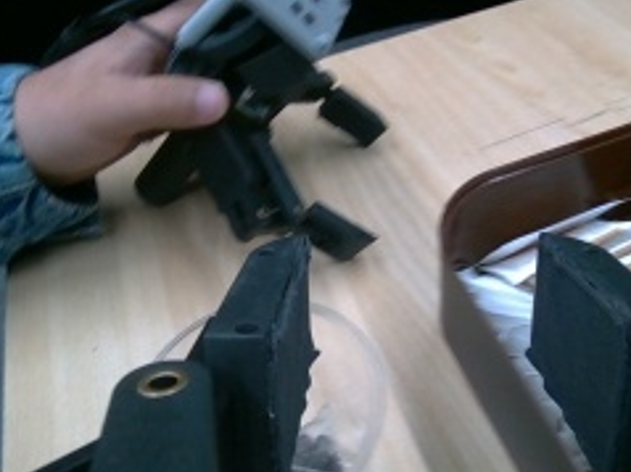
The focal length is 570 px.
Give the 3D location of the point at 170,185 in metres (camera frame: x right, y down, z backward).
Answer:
(-0.084, -0.030, -0.348)

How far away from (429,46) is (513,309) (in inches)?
11.36

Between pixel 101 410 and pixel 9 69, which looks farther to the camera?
pixel 9 69

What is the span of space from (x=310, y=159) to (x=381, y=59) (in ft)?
0.398

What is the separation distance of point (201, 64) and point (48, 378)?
169 mm

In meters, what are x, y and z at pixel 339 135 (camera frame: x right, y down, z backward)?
(0.017, -0.067, -0.381)

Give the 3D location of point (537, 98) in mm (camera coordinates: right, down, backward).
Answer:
(151, -93, -376)

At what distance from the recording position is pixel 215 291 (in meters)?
0.312

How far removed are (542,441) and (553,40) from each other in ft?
1.115

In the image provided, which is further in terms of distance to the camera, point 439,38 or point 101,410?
point 439,38

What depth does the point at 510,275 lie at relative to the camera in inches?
9.56

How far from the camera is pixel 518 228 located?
10.34 inches

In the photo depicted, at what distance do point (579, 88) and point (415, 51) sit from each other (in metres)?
0.126

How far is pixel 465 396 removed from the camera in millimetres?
246

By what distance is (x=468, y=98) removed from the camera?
38.7 cm

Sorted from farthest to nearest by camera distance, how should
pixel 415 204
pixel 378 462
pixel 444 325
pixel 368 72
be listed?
pixel 368 72, pixel 415 204, pixel 444 325, pixel 378 462

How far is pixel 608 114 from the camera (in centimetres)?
35.7

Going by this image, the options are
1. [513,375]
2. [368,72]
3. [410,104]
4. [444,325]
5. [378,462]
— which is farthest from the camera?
[368,72]

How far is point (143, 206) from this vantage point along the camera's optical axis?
0.366m

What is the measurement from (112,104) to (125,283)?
10.1 centimetres

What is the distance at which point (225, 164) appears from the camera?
10.84 inches

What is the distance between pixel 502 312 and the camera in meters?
0.211

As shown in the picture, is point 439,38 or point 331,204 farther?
point 439,38
